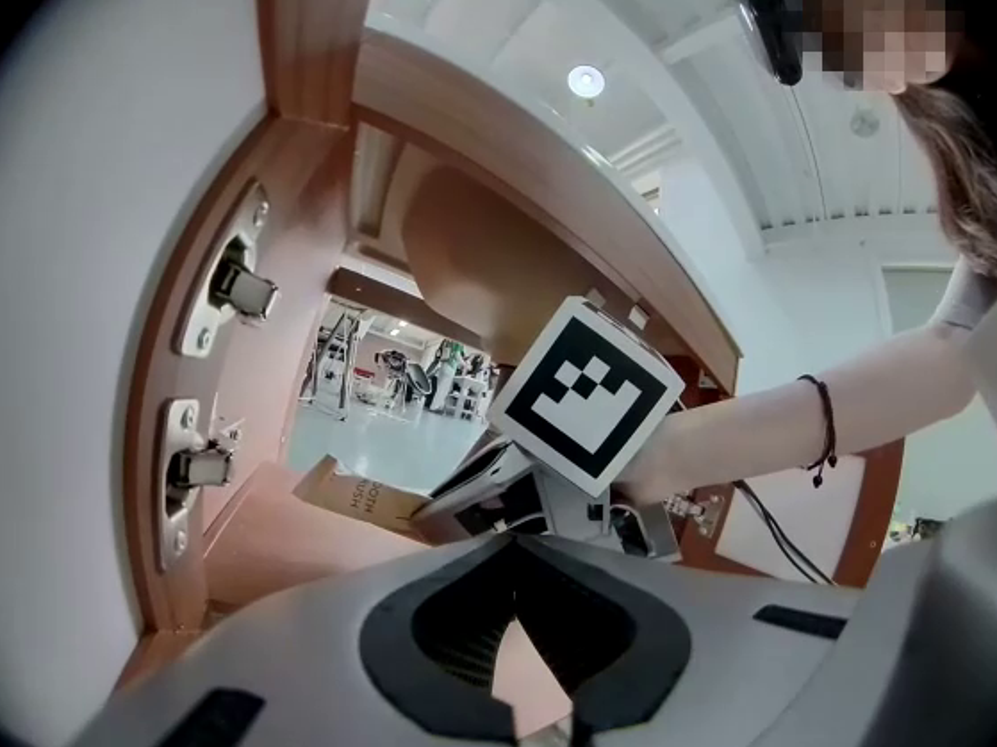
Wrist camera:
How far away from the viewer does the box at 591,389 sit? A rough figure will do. It's 4 in away.
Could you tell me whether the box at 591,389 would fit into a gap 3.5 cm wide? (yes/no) No.
